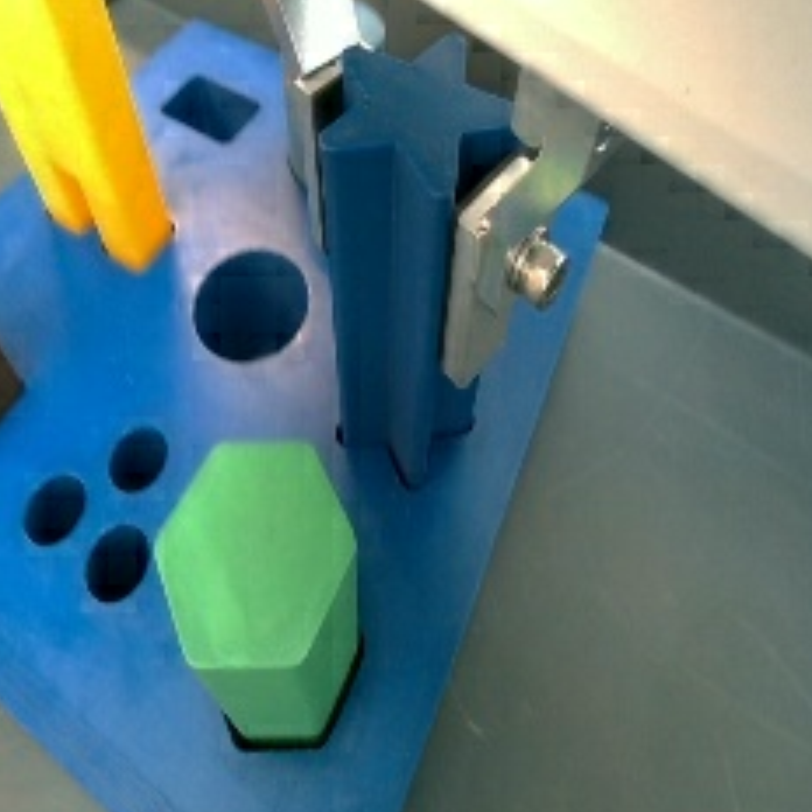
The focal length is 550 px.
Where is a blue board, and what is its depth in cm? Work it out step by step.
Pixel: (103, 351)
Endpoints: (26, 379), (493, 541)
Span in pixels = √((493 − 26)² + (541 − 379)²) = 494 px
True span ≈ 16.4 cm
Distance = focal length × true span / span in pixels = 550 × 16.4 / 494 = 18.3 cm
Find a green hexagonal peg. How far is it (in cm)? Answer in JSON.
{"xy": [257, 558], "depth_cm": 11.0}
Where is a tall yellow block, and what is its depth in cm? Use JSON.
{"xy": [33, 12], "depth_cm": 15.3}
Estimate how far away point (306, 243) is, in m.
0.220
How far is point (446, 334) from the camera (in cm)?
12.8
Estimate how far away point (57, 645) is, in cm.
15.1
